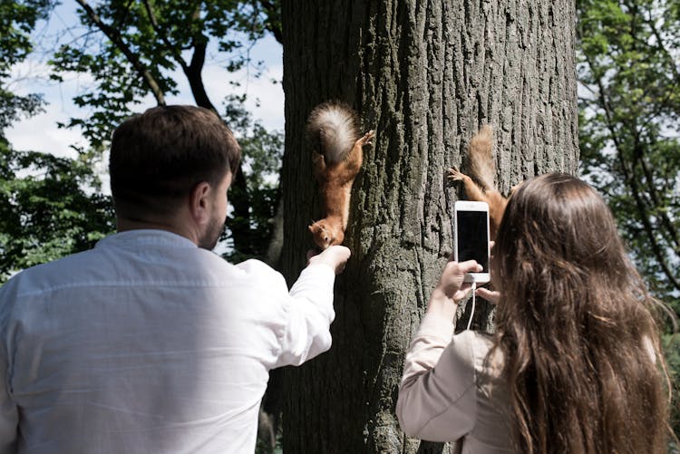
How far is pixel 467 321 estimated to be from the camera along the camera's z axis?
2209 mm

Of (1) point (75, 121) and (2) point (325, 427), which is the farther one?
(1) point (75, 121)

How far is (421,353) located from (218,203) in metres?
0.67

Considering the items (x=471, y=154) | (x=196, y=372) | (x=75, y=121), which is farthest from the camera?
(x=75, y=121)

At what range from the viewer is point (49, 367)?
4.25ft

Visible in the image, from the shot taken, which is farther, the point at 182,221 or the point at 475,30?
the point at 475,30

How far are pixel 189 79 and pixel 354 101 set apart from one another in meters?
9.18

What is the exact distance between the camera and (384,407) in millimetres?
2213

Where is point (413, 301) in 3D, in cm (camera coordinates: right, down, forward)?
(26, 27, 222)

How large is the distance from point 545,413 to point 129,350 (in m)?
0.94

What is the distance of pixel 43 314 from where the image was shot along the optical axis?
51.5 inches

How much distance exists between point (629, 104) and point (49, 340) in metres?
11.7

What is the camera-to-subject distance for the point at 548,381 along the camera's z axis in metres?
1.41

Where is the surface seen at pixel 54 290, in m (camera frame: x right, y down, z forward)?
(-0.61, 0.14, 1.33)

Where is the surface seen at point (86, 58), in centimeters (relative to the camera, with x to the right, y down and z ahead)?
(-400, -266, 980)

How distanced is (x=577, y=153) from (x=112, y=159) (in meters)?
1.88

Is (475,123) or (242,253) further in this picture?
(242,253)

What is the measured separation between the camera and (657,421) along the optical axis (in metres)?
1.54

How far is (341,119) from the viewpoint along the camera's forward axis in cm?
230

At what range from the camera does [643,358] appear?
4.96ft

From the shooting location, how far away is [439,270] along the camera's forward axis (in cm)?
222

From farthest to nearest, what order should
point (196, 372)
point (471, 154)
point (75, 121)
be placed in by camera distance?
point (75, 121)
point (471, 154)
point (196, 372)

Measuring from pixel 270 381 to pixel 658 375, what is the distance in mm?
7901
